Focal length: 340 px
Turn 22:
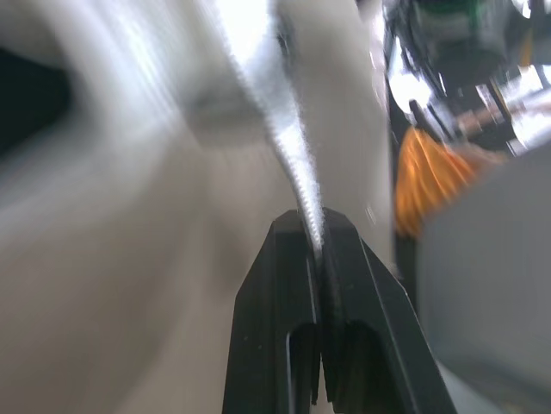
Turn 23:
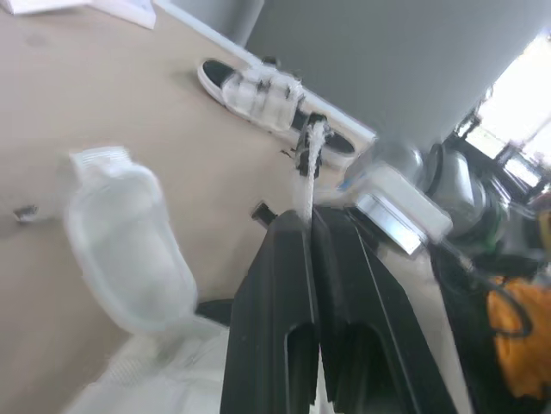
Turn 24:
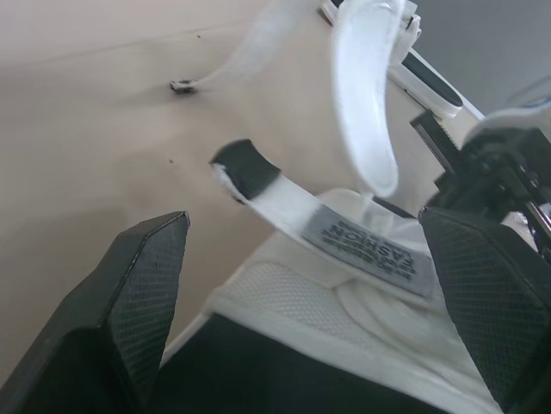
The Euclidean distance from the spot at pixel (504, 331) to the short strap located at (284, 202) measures 6 cm.
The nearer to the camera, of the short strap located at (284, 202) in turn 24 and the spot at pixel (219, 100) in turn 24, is the short strap located at (284, 202) in turn 24.
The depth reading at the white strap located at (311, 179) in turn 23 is 9 cm.
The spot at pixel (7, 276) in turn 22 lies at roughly 7 cm from the camera.
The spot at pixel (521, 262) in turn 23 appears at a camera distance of 35 cm.
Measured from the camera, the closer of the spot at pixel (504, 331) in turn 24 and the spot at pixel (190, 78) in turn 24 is the spot at pixel (504, 331) in turn 24.
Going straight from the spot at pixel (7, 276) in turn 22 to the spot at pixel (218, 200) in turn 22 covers 6 cm.
